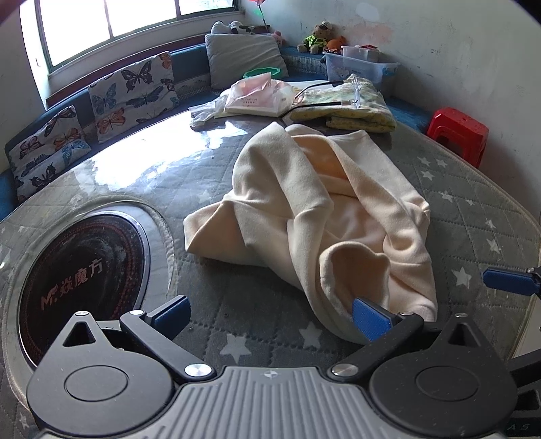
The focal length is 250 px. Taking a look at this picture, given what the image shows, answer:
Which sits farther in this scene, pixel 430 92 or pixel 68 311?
pixel 430 92

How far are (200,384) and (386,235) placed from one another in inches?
8.04

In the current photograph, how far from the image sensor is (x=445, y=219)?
25.1 cm

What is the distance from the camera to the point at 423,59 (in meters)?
1.000

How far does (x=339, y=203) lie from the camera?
0.259 meters

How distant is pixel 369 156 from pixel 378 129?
0.320ft

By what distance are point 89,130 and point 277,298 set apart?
5.817ft

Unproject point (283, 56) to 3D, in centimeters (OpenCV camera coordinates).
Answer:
(9.0, -144.0, 162.0)

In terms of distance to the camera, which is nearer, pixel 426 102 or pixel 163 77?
pixel 426 102

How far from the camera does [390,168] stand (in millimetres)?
301

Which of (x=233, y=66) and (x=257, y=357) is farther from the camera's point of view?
(x=233, y=66)

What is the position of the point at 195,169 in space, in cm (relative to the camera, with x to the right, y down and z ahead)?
(-10.9, -9.7, 33.8)

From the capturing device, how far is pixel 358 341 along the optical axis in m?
0.168

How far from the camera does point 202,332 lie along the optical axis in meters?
0.189

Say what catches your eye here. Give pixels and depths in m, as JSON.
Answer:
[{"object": "yellow folded cloth", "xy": [349, 108], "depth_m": 0.365}, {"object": "garment", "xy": [321, 209], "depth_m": 0.184}, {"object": "inset burner", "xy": [80, 280], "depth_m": 0.229}]

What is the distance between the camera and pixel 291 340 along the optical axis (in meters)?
0.182

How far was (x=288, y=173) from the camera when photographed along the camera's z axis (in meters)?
0.215

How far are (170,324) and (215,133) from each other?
1.233ft
